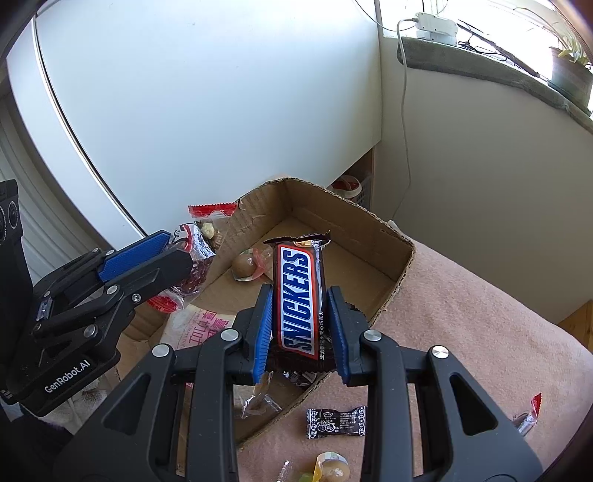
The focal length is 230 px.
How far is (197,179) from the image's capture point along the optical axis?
0.27 meters

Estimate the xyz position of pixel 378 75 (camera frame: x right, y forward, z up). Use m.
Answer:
(0.205, 0.448, 0.401)

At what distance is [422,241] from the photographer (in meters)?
0.69

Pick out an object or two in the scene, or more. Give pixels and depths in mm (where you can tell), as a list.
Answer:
- pink cloth [463,315]: 168 mm
- red-edged packet [528,413]
- small black sachet [335,423]: 131 mm
- box [371,219]: 188 mm
- white cabinet [204,93]: 218 mm
- yellow wrapped sweet [332,469]

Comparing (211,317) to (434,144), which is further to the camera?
(434,144)

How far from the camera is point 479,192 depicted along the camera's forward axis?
449 millimetres

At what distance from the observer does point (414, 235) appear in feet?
2.33

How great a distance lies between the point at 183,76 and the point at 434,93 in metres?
0.51

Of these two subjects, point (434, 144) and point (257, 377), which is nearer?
point (257, 377)

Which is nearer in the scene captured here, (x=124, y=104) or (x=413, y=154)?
(x=124, y=104)

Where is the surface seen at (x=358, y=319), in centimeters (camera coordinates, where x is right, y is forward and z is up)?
(2.6, 9.0, -3.6)

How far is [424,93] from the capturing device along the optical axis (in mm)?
406

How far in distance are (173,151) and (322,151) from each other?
298 mm

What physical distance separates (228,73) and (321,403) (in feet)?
1.19

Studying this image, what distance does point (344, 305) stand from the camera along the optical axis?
0.10 meters

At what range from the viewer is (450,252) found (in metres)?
0.63

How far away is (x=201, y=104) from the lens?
0.22m

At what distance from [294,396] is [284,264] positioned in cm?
12.5
